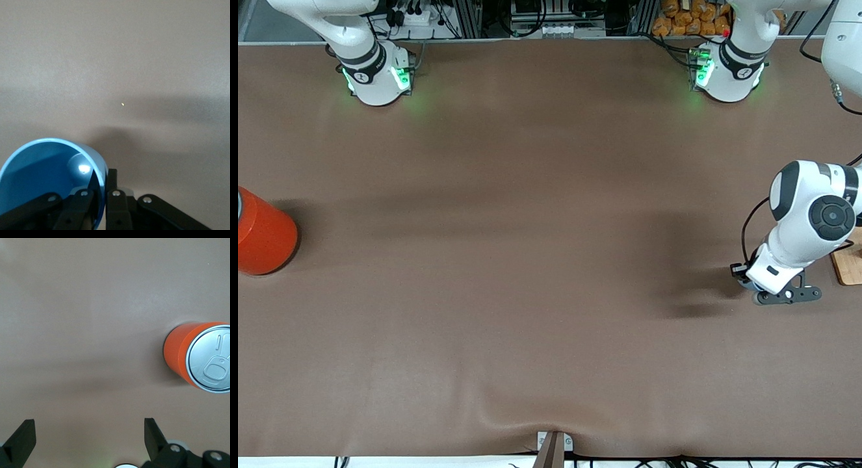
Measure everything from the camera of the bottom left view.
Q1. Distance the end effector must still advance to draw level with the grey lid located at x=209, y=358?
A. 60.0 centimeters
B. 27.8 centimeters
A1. B

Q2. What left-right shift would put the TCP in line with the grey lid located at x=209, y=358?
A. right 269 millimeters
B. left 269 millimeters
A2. A

